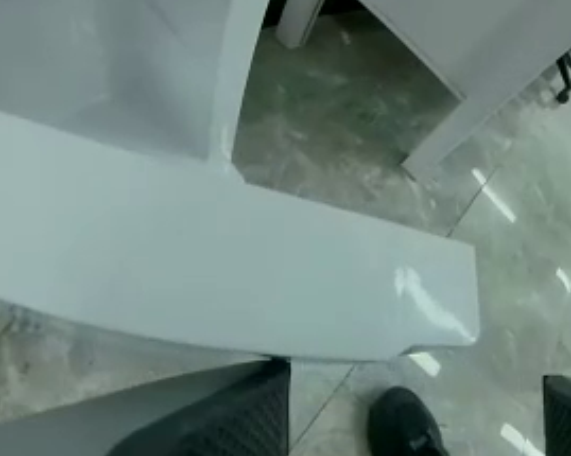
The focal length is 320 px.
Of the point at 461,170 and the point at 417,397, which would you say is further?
the point at 461,170

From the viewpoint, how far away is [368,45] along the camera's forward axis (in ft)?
2.530

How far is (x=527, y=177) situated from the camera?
758 mm

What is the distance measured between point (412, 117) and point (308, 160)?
1.045ft

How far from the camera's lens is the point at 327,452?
40.3 centimetres

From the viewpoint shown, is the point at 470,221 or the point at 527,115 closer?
the point at 470,221

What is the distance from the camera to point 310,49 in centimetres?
70.0

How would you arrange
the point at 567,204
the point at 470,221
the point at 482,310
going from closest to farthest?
the point at 482,310 → the point at 470,221 → the point at 567,204

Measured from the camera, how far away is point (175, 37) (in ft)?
1.003

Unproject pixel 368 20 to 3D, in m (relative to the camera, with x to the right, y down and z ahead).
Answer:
(0.194, -0.602, 0.816)

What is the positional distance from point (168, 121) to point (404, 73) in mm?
634

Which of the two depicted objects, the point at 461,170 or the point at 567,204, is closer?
the point at 461,170

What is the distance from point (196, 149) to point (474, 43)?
444 mm

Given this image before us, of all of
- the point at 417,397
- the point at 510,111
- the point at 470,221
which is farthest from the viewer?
the point at 510,111

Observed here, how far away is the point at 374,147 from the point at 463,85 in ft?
0.741

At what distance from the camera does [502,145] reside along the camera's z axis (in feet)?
2.551

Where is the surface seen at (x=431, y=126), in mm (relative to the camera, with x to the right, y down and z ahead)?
(346, -261, 715)

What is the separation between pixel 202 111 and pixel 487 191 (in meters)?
0.662

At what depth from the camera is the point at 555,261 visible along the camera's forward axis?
2.126ft

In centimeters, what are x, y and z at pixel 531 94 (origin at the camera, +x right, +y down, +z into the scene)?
(96.8, -58.7, 99.5)

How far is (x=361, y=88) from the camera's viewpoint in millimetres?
698

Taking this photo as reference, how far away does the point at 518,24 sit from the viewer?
0.332m

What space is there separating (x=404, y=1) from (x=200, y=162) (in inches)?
16.42
